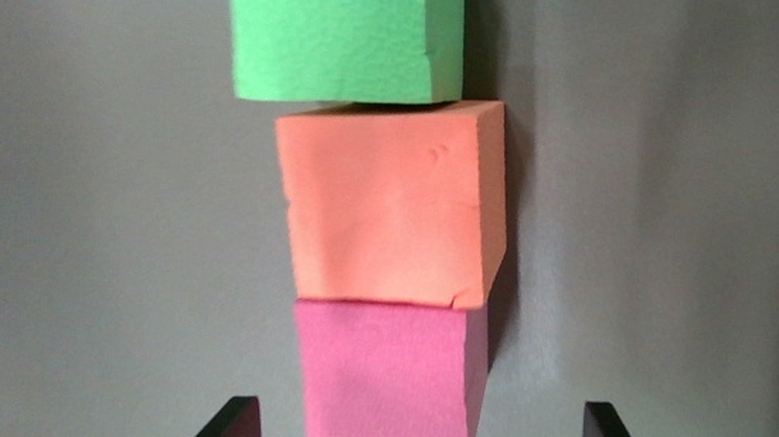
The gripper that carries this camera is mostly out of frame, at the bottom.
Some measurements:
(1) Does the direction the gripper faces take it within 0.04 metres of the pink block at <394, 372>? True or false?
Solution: true
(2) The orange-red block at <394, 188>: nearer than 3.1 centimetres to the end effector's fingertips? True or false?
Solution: false
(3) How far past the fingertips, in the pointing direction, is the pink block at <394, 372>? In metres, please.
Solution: The remaining forward travel before the fingers are even with the pink block at <394, 372> is 0.014 metres.
